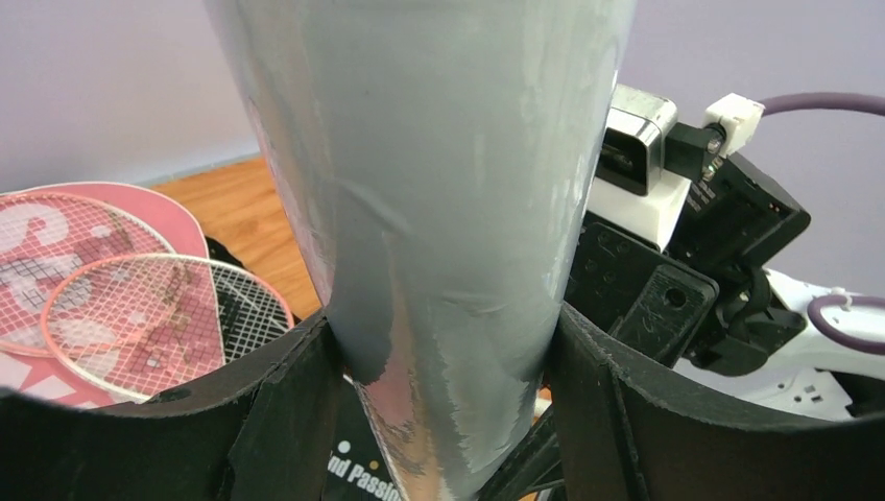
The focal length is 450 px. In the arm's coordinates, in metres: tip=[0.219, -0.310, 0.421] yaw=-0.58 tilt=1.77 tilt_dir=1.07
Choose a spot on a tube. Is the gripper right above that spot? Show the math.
Tube: pixel (425, 101)
Spot straight below the gripper: below the image
Offset right in the image ≈ -0.033 m
Offset up in the image ≈ -0.048 m, after correcting for the viewing angle (in raw pixels, the point is above the landing spot)
Image right, in the arm's axes = (cos(yaw), sin(yaw)) = (cos(-0.58), sin(-0.58)) = (0.836, -0.548)
Image up, in the arm's axes = (-sin(yaw), cos(yaw)) = (0.548, 0.836)
Move = offset right × image right + offset up × image up = -0.033 × (0.836, -0.548) + (-0.048) × (0.548, 0.836) = (-0.054, -0.022) m
Target = tip + move = (0.219, -0.310) + (-0.054, -0.022) = (0.165, -0.332) m
Length of the move = √((-0.054)² + (-0.022)²) = 0.058 m
Lined up (within 0.02 m)? 0.058 ≥ 0.02, so no
